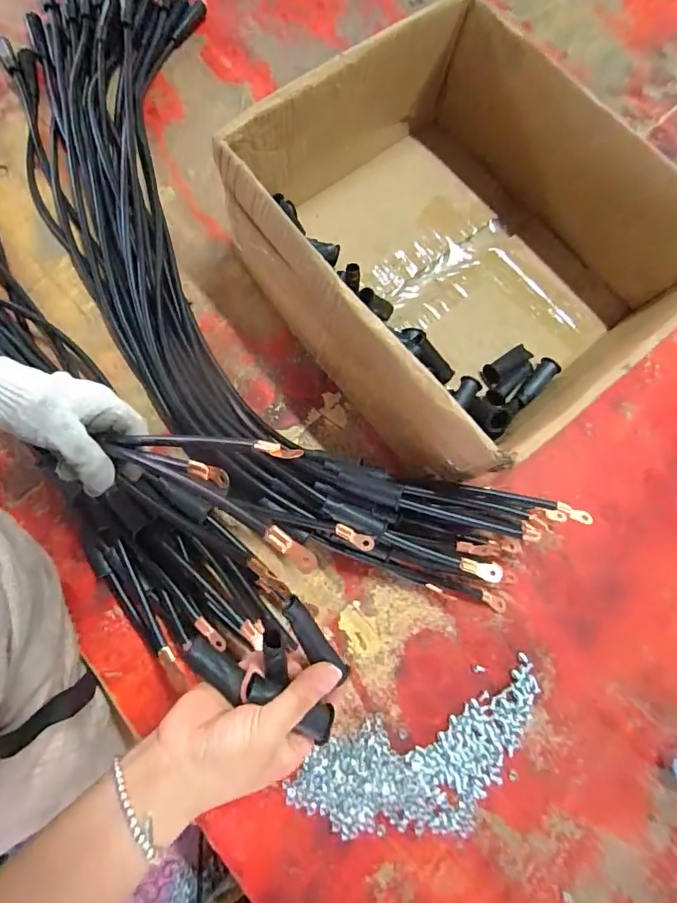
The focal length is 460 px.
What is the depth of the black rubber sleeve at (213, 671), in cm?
32.3
